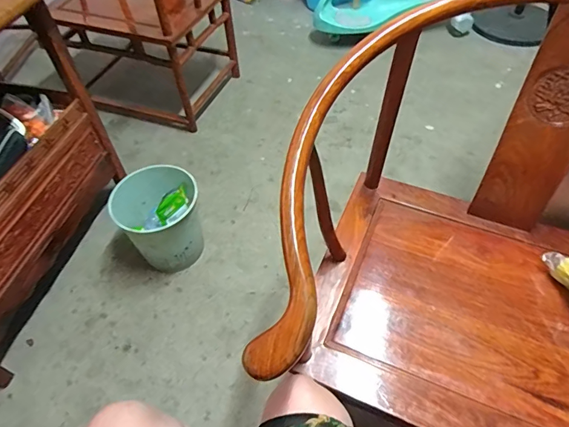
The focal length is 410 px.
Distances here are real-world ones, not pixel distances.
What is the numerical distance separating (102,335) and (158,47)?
39.60 inches

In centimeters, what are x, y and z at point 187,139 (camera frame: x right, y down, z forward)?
(-36.6, -28.2, 155.9)

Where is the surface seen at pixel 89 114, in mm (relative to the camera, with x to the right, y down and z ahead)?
(-532, -270, 1124)

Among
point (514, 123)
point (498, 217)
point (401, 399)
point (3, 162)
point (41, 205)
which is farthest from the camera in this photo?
point (41, 205)

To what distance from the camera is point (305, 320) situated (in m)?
0.472

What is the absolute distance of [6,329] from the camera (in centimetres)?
102.0

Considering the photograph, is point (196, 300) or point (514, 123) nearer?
point (514, 123)

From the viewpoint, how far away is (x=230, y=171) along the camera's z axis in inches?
57.01

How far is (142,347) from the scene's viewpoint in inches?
43.09

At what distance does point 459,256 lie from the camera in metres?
0.762

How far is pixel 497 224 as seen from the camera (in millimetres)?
807

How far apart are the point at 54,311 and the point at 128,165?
1.854 ft

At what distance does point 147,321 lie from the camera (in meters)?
1.136

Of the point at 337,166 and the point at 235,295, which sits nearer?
the point at 235,295

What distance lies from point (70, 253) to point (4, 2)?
704mm

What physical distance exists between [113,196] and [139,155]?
1.339 ft

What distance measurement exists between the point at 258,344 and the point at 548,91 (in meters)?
0.598

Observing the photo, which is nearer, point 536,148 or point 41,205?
point 536,148

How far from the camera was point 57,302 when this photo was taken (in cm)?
120.0

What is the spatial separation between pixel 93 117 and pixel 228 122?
553 millimetres

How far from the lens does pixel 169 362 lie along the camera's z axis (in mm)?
1068

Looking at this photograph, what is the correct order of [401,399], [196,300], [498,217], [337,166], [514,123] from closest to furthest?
[401,399] < [514,123] < [498,217] < [196,300] < [337,166]

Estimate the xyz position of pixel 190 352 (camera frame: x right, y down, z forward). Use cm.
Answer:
(-24.4, 36.4, 107.9)
